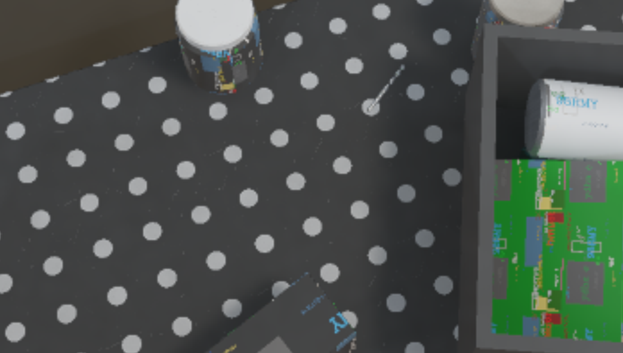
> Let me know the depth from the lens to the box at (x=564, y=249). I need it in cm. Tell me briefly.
109.7 cm.
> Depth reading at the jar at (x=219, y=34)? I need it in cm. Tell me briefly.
I'd estimate 115.2 cm.
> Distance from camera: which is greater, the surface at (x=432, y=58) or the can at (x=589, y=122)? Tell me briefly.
I think the surface at (x=432, y=58).
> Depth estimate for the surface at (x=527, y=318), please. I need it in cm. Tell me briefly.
110.9 cm.
